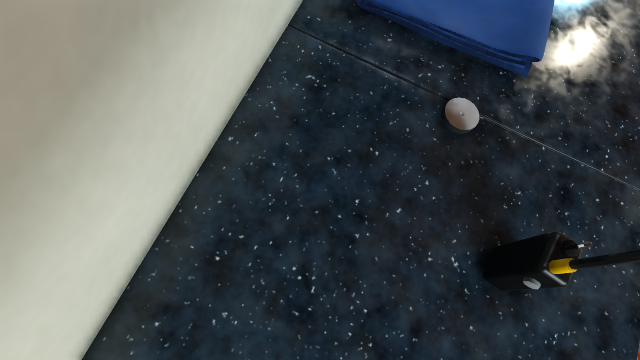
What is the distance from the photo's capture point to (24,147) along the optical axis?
0.201 meters

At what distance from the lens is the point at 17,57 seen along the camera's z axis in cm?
17.4

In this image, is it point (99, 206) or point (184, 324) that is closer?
point (99, 206)

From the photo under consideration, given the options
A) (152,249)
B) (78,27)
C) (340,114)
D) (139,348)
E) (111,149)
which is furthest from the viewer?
(340,114)

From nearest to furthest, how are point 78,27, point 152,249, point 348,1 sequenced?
1. point 78,27
2. point 152,249
3. point 348,1

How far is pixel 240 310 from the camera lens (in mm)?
427

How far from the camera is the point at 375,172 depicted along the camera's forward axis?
19.66 inches

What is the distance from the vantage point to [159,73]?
292 millimetres

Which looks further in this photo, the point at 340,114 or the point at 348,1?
the point at 348,1

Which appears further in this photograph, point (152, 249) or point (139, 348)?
point (152, 249)

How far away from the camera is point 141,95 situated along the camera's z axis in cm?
28.2

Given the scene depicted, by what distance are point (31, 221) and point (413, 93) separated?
46.2 cm

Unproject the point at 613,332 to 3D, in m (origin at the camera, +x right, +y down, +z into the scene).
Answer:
(0.362, 0.188, 0.474)

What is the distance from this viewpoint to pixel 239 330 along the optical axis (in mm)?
420

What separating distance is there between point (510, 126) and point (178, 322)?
50.1 centimetres

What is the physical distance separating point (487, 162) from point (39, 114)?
496 mm

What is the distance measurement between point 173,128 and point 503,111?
1.475 ft

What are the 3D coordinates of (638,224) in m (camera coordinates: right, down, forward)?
(0.435, 0.061, 0.526)

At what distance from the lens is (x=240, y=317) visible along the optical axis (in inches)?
16.72

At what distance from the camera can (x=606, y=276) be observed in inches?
19.52

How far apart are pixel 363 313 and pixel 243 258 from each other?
0.152 m

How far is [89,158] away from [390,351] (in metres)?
0.359

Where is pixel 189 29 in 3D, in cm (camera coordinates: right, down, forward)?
(-10.3, -11.9, 30.5)
